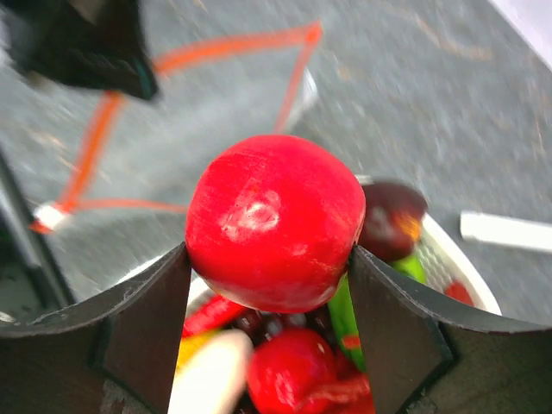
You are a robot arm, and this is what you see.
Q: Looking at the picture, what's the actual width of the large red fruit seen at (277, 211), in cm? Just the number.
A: 6.5
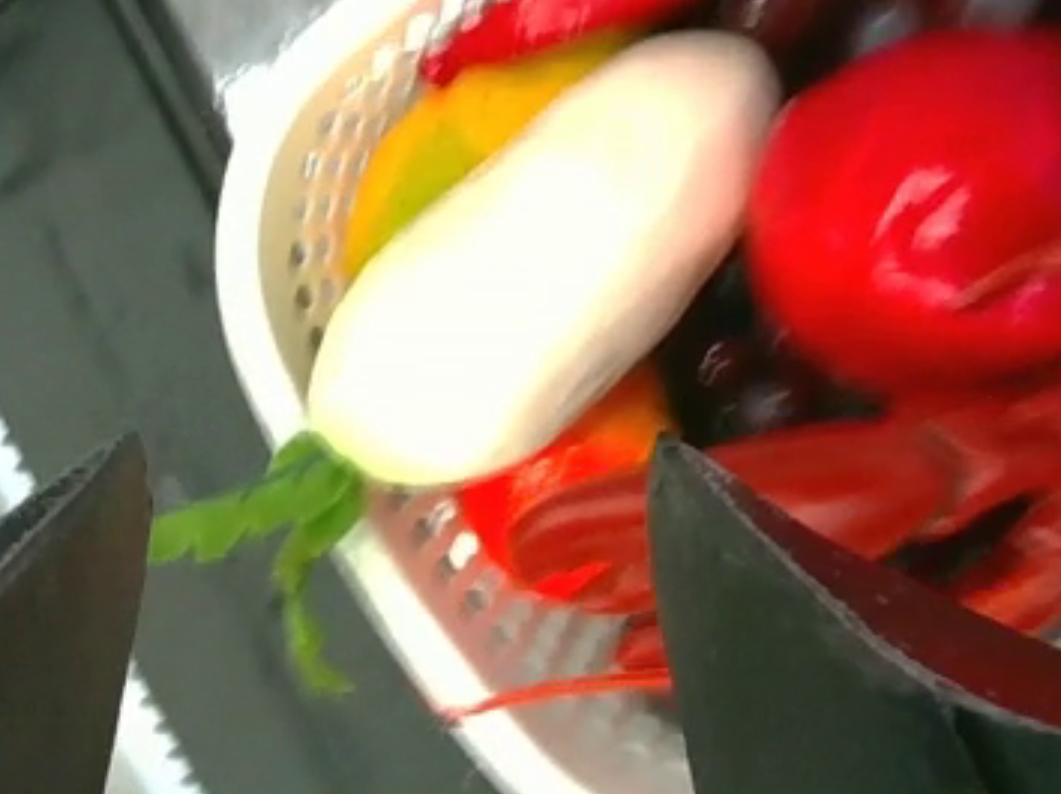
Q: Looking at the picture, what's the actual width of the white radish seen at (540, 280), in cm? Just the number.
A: 5.4
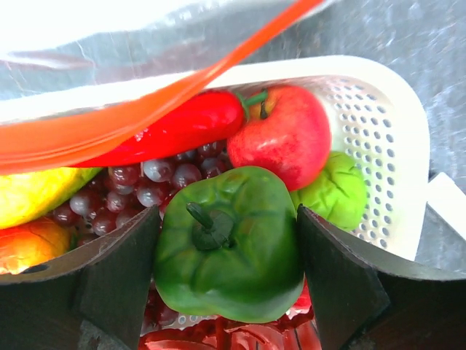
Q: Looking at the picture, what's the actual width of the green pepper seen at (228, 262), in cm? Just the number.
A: 6.5
